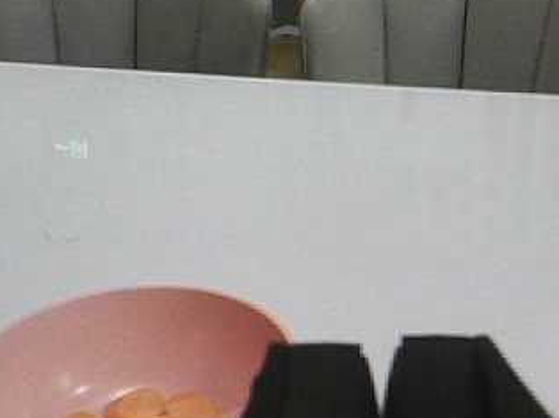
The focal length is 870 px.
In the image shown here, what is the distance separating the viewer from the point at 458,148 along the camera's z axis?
738 mm

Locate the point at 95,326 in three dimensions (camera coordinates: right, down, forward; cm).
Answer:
(-8.4, 5.4, 41.8)

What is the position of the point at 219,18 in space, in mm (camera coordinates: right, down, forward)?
(-86, -277, 1274)

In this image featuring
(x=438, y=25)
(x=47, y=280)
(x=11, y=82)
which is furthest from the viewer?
(x=438, y=25)

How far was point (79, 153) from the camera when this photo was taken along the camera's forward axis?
0.736 meters

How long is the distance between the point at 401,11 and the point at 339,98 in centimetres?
42.7

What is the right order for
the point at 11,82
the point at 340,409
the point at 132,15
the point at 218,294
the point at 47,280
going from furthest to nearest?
1. the point at 132,15
2. the point at 11,82
3. the point at 47,280
4. the point at 218,294
5. the point at 340,409

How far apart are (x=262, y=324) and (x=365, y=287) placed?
0.145m

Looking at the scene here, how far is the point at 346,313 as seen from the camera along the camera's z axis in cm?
50.9

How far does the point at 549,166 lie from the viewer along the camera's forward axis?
699mm

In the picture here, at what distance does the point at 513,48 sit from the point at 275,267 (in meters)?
0.774

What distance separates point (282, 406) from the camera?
0.098 m

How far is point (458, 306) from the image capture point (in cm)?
51.2

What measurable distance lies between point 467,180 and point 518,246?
0.110 metres

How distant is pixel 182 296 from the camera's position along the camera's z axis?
0.424m

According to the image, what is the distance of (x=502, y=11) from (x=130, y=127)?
25.28 inches

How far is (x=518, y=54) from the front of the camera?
3.948ft

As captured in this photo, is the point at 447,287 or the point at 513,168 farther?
the point at 513,168

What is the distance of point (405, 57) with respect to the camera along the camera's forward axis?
1248mm

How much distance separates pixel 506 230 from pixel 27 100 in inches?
19.39

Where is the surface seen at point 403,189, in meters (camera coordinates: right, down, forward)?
(0.094, -0.015, 0.664)

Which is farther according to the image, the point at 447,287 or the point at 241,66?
the point at 241,66

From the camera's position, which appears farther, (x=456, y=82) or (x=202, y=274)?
(x=456, y=82)
